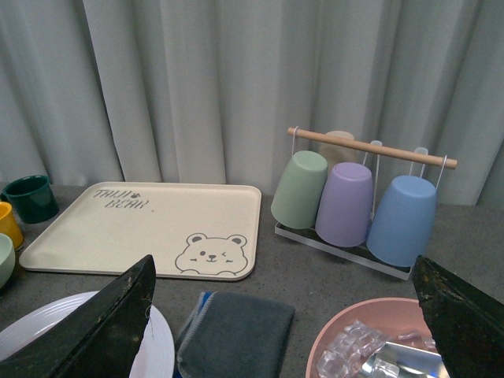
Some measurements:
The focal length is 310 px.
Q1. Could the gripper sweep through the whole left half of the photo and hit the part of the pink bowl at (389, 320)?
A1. no

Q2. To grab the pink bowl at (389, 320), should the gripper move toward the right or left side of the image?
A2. right

